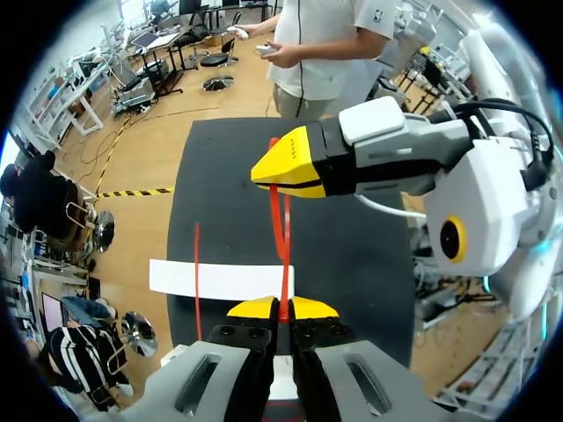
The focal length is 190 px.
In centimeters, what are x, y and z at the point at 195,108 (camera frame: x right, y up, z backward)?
(-92.5, 111.9, -151.7)

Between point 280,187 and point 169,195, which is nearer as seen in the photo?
point 280,187

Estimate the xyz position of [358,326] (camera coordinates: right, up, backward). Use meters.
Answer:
(0.188, -0.283, -0.396)

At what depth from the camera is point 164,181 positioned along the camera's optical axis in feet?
4.100

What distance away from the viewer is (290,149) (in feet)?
0.324

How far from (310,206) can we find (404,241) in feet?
1.026

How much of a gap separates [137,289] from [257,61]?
2.996 metres

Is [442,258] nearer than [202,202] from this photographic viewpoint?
Yes

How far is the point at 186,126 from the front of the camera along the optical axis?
1434mm

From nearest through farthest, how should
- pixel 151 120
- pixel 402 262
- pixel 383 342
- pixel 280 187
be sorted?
pixel 280 187 → pixel 383 342 → pixel 402 262 → pixel 151 120

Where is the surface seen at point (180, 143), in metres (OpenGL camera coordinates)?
(-0.927, 0.650, -1.368)

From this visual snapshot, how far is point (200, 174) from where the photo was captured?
46.6 centimetres

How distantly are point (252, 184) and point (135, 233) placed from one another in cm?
126.9

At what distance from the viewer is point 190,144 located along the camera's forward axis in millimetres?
492

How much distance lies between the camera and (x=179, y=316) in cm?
35.0

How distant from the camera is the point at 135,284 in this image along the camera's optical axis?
990 mm

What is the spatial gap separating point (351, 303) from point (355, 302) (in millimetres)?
13

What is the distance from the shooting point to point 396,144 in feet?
0.234

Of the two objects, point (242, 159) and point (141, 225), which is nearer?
point (242, 159)

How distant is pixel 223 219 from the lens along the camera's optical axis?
1.438 ft

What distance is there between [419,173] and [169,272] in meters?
0.377

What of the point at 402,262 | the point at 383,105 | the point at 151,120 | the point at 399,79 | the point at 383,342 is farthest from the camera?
the point at 399,79

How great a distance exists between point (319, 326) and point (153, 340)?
5.070 ft
